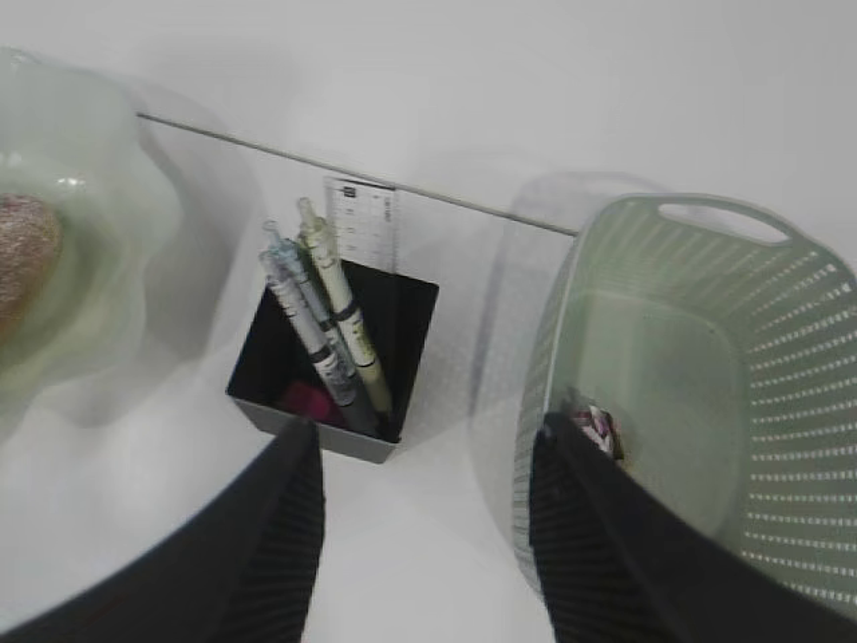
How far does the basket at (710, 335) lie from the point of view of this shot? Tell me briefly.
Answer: 40.8 centimetres, roughly.
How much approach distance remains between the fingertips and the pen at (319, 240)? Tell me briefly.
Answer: It's 14.9 centimetres.
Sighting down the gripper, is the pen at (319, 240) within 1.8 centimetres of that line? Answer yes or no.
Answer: No
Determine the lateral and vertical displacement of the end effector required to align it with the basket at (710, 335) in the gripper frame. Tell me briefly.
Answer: You'd move 18.1 centimetres to the right and 11.8 centimetres down.
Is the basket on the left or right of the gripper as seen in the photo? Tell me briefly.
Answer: I'm going with right.
